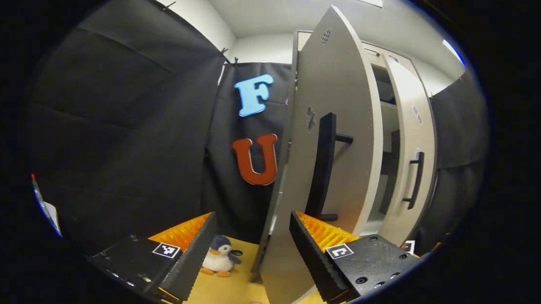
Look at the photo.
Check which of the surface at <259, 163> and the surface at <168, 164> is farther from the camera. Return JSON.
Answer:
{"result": "surface at <259, 163>"}
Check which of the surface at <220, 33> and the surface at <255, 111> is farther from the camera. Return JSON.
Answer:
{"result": "surface at <220, 33>"}
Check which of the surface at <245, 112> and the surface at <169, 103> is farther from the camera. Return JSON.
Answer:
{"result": "surface at <245, 112>"}
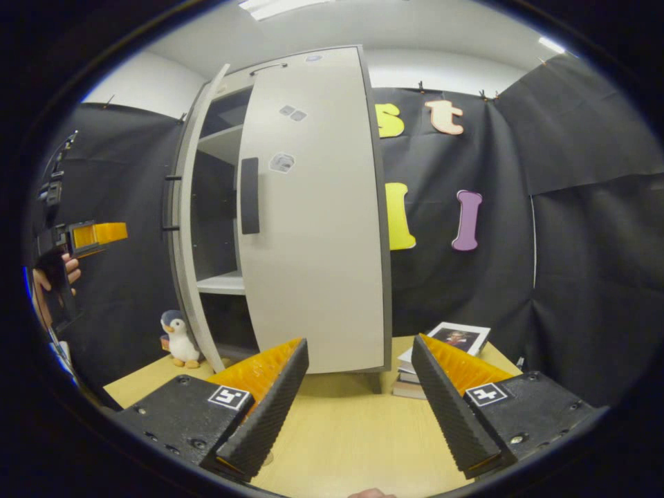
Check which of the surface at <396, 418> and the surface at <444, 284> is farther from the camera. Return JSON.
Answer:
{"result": "surface at <444, 284>"}
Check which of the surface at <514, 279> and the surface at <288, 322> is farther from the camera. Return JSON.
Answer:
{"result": "surface at <514, 279>"}
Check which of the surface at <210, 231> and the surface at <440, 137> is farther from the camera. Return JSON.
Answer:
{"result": "surface at <440, 137>"}
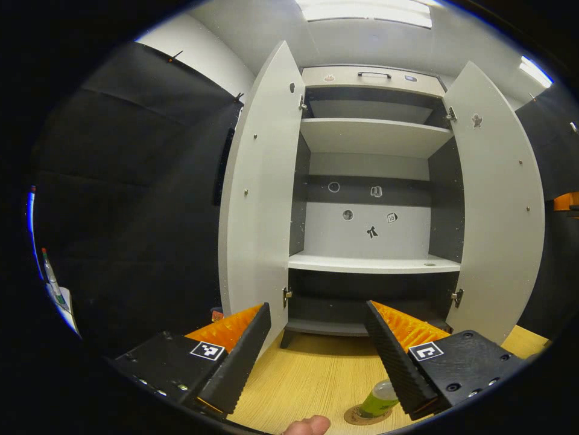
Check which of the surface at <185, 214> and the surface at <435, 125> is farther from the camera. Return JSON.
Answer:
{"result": "surface at <185, 214>"}
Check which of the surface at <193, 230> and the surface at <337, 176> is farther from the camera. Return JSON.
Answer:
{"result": "surface at <193, 230>"}
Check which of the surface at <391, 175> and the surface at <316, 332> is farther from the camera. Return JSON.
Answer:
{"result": "surface at <391, 175>"}
